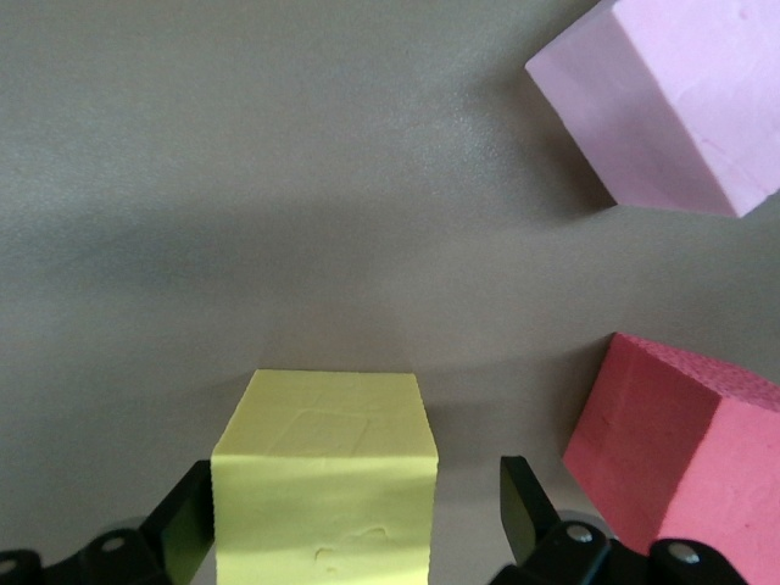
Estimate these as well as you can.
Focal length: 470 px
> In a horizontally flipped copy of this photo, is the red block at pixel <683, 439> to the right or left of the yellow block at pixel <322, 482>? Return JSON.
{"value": "left"}
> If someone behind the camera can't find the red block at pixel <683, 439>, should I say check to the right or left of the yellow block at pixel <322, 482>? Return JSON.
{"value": "right"}
